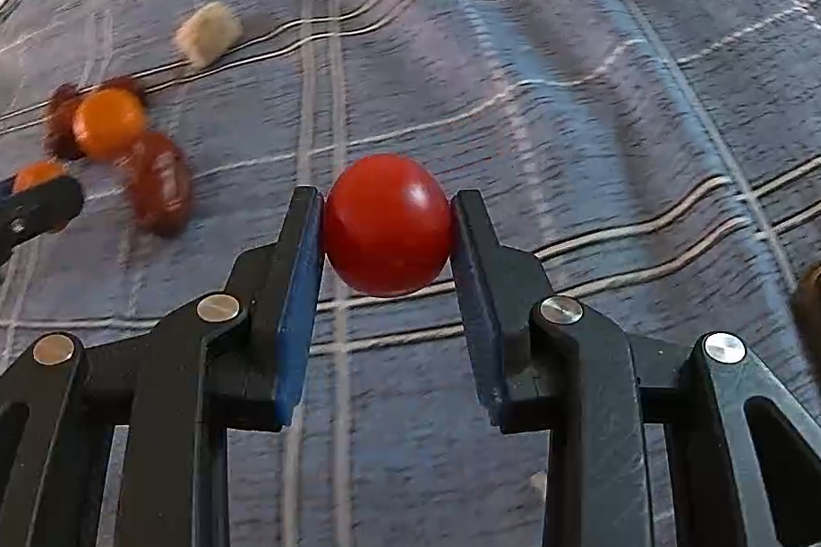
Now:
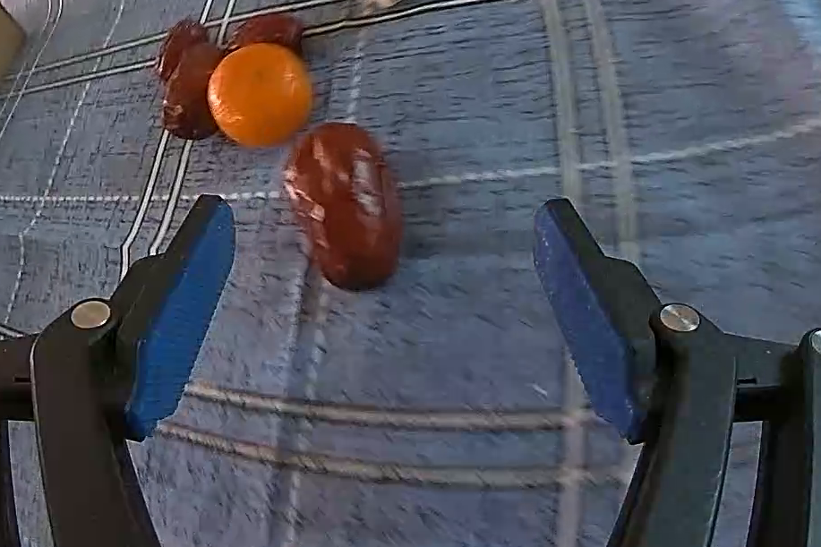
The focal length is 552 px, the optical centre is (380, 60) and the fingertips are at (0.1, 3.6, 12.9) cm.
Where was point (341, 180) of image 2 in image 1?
[150, 162]
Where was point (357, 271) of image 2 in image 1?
[157, 219]
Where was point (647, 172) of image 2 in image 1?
[358, 150]
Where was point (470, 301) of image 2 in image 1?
[232, 240]
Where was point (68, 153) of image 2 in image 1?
out of view
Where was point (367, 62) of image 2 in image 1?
[184, 104]
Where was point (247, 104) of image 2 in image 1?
[96, 124]
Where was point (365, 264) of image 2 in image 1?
[163, 218]
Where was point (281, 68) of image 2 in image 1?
[123, 102]
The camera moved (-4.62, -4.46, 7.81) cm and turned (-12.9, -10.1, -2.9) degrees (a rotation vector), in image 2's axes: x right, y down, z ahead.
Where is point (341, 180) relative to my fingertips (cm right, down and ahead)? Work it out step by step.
In image 1: (150, 162)
Lens distortion: significant, but it mostly cancels in the depth
Without the rotation = (150, 162) rotated by (12.9, 10.1, 2.9) degrees = (258, 26)
Disparity in y = 26 - 180 = -154 px
Pixels from centre = 26 - 60 = -34 px
Depth = (focal length * move down - pixels from centre * move ahead) / disparity = (552 * (-4.46) - (-34) * 7.81) / (-154) = (-2461.92 - (-265.54)) / (-154) = -2196.38 / (-154) = 14.3 cm
Right of the camera = (x - centre x) * depth / focal length = (341 - 380) * 14.3 / 552 = -1.0 cm
Down from the camera = (y - centre y) * depth / focal length = (180 - 60) * 14.3 / 552 = 3.1 cm
From the fingertips = (right, down, depth) - fingertips = (-1.0, 3.1, 14.3) - (0.1, 3.6, 12.9) = (-1.1, -0.5, 1.4) cm
Would the fingertips close on that exact spot? maybe
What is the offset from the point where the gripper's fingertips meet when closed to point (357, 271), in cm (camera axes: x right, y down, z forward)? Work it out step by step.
In image 1: (157, 219)
Lens distortion: significant, but it mostly cancels in the depth
Without the rotation = (157, 219) rotated by (12.9, 10.1, 2.9) degrees = (266, 78)
Disparity in y = 78 - 271 = -193 px
Pixels from centre = 78 - 60 = 18 px
Depth = (focal length * move down - pixels from centre * move ahead) / disparity = (552 * (-4.46) - 18 * 7.81) / (-193) = (-2461.92 - 140.58) / (-193) = -2602.5 / (-193) = 13.5 cm
Right of the camera ≈ -0.6 cm
Down from the camera ≈ 5.4 cm
From the fingertips = (right, down, depth) - fingertips = (-0.6, 5.4, 13.5) - (0.1, 3.6, 12.9) = (-0.7, 1.8, 0.6) cm
Would the fingertips close on that exact spot? no
